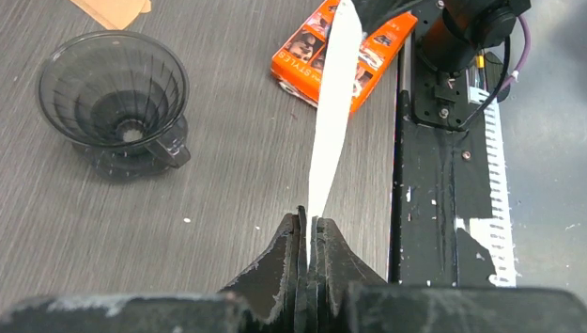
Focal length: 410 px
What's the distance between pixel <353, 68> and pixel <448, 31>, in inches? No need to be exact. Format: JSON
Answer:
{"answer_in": 14}
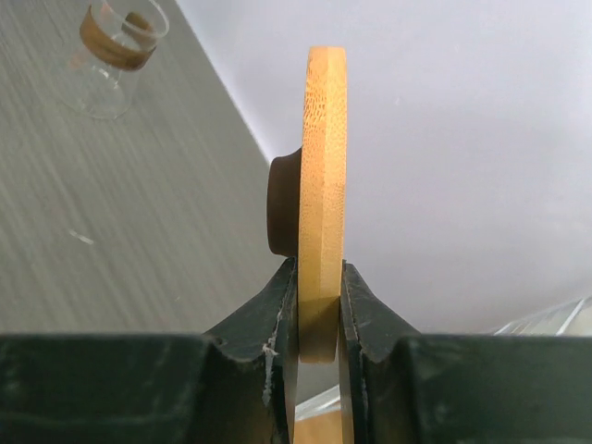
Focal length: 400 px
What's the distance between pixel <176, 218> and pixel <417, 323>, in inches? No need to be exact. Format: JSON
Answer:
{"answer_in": 15}
